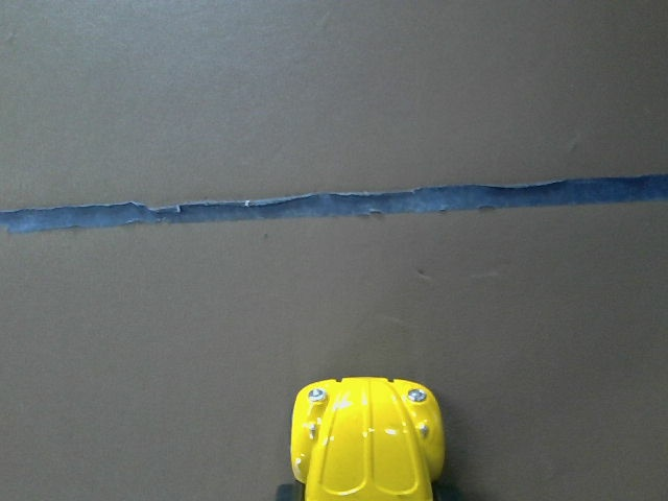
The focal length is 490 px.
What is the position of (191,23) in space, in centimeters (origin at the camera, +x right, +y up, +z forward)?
(-5.9, 9.5, 20.1)

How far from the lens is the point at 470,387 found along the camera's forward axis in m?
0.17

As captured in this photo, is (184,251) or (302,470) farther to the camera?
(184,251)

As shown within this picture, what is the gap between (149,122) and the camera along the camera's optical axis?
0.19 m

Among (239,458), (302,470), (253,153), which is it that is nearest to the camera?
(302,470)

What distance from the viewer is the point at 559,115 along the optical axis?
0.19 meters

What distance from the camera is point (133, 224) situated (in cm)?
18.6

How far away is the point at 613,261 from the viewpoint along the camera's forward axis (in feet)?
0.57

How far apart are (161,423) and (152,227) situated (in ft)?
0.24

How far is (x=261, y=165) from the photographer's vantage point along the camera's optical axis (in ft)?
0.62

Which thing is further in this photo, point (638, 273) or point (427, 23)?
point (427, 23)

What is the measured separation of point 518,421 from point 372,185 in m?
0.10

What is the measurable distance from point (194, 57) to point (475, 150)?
0.389 feet

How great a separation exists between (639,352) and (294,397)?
12.2 centimetres

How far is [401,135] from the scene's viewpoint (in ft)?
0.62

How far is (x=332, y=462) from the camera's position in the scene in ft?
0.43

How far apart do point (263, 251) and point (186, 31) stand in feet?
0.32

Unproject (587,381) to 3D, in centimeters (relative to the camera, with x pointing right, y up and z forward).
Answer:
(8.8, -4.4, 16.8)

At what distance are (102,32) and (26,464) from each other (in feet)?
0.56

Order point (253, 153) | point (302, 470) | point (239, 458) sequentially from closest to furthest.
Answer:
point (302, 470) < point (239, 458) < point (253, 153)

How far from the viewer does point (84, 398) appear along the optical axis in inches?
6.90

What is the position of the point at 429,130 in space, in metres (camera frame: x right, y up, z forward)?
(0.037, 0.047, 0.187)
